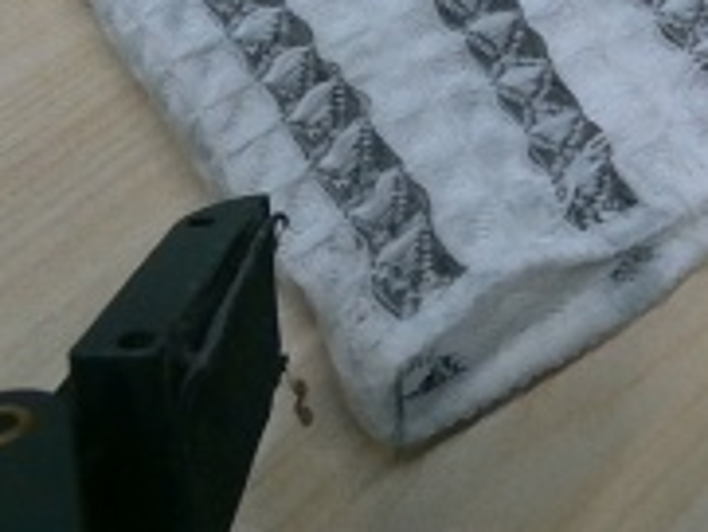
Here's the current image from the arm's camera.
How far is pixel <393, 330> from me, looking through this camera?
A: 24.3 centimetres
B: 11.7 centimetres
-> B: 11.7 centimetres
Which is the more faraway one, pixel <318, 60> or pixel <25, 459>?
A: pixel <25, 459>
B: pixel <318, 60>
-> B: pixel <318, 60>
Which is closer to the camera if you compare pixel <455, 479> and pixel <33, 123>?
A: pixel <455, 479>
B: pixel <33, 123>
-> A: pixel <455, 479>
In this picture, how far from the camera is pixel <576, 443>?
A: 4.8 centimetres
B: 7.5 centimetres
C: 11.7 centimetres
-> C: 11.7 centimetres
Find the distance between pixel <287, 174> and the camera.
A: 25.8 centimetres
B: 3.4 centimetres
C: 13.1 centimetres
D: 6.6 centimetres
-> C: 13.1 centimetres
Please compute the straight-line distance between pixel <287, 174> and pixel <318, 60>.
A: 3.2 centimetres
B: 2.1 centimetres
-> B: 2.1 centimetres
